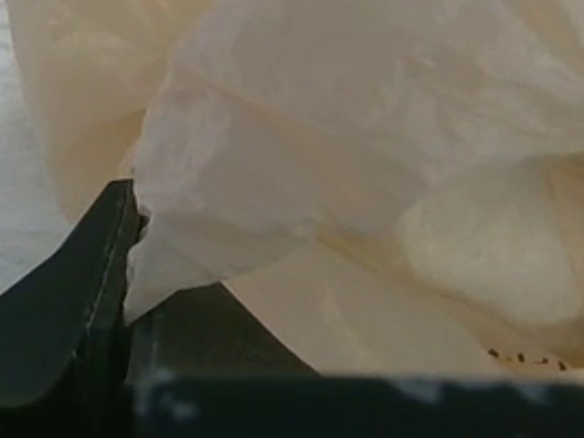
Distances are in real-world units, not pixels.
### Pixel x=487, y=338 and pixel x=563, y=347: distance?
2.9 cm

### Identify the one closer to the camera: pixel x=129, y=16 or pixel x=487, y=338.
pixel x=129, y=16

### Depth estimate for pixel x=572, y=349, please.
31.7 cm

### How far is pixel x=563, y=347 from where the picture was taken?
31.6 cm

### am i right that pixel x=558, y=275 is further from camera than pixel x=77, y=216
yep

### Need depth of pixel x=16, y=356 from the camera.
7.6 cm

